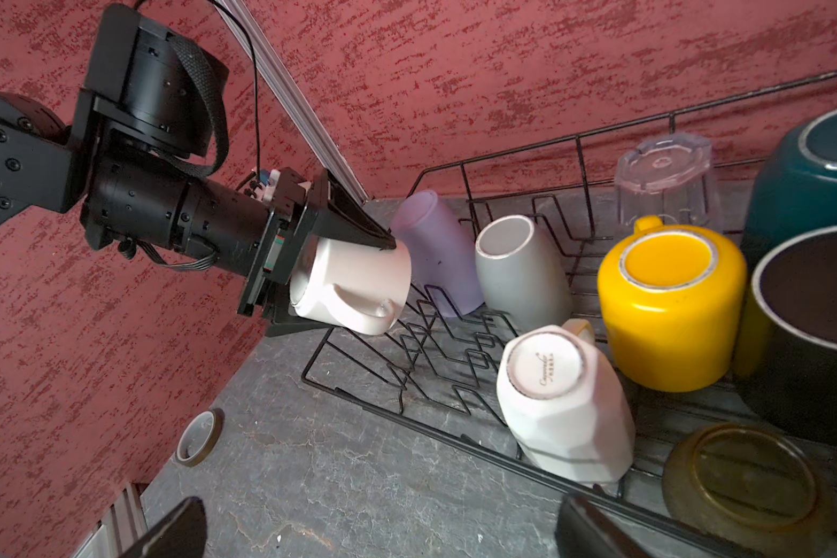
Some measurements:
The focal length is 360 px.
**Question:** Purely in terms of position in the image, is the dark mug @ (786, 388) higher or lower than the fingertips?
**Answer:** higher

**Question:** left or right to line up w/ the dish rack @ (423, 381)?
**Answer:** right

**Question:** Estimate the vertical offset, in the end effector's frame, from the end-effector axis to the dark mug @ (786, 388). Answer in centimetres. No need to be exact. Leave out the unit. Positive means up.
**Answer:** -4

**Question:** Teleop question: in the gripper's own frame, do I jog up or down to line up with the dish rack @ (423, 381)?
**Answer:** down

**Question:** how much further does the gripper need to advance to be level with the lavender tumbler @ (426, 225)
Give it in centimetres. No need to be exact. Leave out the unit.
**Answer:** 31

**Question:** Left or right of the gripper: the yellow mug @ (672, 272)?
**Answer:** right

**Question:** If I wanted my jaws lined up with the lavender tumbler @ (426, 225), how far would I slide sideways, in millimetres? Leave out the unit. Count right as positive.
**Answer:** 57

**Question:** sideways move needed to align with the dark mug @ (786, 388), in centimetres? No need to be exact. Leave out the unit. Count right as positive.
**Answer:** 24

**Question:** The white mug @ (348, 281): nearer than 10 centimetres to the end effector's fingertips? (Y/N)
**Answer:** N

